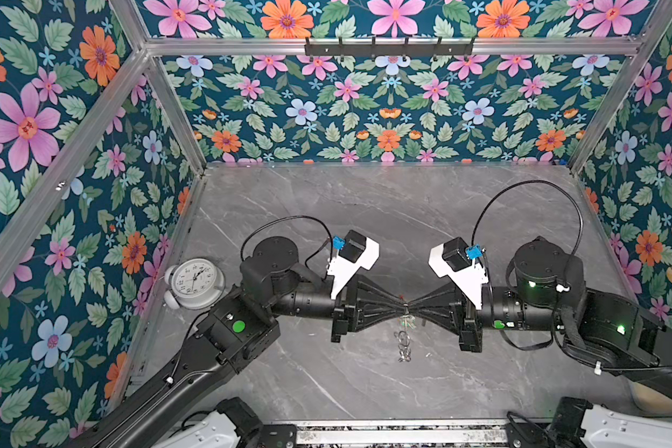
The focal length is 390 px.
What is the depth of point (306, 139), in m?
1.195
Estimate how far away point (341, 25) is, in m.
0.927
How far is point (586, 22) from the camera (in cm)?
91.9
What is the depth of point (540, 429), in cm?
74.1
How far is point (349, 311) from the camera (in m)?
0.521
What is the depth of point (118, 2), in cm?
85.8
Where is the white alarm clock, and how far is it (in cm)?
(193, 283), 92.8 cm
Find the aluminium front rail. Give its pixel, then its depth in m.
(456, 443), 0.768 m
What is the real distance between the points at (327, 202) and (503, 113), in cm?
56.8
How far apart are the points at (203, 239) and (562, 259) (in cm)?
90.6
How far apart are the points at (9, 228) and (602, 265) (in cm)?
123.3
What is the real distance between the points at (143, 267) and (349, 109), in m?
0.680
